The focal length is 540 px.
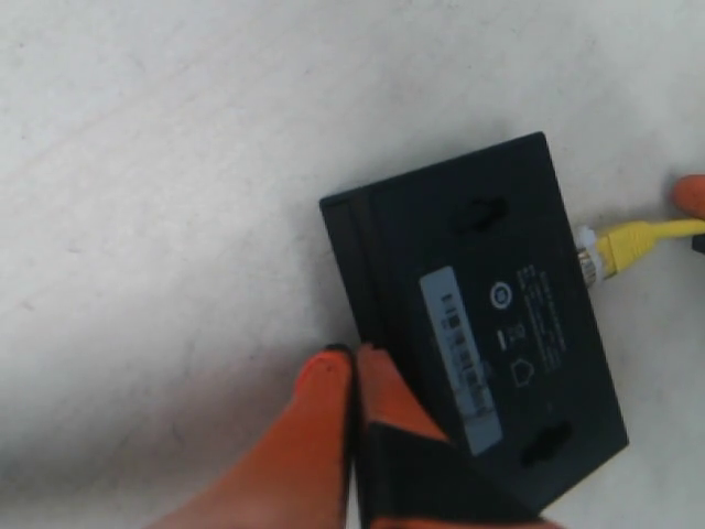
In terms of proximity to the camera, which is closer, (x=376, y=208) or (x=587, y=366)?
(x=376, y=208)

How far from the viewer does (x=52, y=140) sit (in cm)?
10.3

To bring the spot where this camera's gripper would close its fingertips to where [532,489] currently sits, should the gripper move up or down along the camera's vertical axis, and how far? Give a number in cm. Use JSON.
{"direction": "down", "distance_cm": 2.2}

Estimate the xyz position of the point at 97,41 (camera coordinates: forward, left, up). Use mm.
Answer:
(108, 50, 39)

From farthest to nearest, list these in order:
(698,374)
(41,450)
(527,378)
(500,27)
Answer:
(698,374) > (500,27) > (527,378) > (41,450)

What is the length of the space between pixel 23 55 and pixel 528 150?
0.349 ft

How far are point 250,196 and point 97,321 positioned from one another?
0.040 metres

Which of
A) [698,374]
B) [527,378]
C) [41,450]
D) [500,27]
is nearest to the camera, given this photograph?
[41,450]

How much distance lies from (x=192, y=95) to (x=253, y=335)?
53 millimetres

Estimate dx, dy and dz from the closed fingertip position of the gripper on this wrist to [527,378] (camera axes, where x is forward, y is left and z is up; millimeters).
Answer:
(1, -37, 1)

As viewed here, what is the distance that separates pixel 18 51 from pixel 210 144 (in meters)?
0.038

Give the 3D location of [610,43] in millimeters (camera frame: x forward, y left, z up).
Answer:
(178, -84, 64)

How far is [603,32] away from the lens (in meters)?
0.176

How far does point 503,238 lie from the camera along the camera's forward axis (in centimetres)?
12.1

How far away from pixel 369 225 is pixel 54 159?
0.201 feet

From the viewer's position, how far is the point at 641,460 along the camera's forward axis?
0.587 feet

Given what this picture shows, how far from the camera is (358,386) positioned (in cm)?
10.2

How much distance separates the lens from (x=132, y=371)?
4.26 inches

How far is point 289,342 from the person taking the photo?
4.85 inches

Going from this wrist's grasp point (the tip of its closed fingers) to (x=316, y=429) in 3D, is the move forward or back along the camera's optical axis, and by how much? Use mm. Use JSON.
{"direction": "back", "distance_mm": 38}

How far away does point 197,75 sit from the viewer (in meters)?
0.116

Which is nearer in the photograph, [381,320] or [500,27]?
[381,320]

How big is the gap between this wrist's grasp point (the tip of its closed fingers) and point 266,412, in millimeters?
21

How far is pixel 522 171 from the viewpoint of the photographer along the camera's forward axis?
126 mm

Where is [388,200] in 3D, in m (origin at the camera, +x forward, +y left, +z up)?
(0.108, -0.008, 0.008)
